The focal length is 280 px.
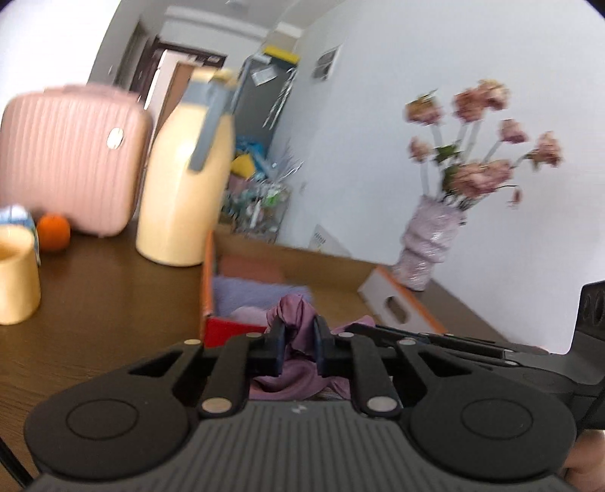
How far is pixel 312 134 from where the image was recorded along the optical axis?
1.956 meters

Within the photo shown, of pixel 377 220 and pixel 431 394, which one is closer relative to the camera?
pixel 431 394

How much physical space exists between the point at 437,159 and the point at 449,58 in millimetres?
758

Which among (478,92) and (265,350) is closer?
(265,350)

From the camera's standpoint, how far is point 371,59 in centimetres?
137.6

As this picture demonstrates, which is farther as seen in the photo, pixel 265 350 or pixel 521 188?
pixel 521 188

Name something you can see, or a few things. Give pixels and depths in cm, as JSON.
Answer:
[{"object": "purple cloth", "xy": [293, 314], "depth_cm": 13.6}, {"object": "bench", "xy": [95, 303], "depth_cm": 27.0}]

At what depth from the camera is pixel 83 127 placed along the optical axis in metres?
0.300

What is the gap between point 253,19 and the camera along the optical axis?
291.8 centimetres

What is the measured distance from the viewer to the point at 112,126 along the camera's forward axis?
0.324 metres

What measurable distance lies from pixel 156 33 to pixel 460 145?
4.317m

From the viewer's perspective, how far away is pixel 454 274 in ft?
2.635

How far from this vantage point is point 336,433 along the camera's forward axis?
5.1 centimetres

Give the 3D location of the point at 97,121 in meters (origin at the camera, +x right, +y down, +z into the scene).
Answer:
(-0.305, -0.198, 0.308)

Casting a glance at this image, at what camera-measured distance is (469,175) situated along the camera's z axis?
45.7 cm

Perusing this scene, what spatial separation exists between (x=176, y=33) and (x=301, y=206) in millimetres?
3739

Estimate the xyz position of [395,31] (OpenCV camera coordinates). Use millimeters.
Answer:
(538, -1263, 1175)

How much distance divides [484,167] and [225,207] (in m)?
2.401
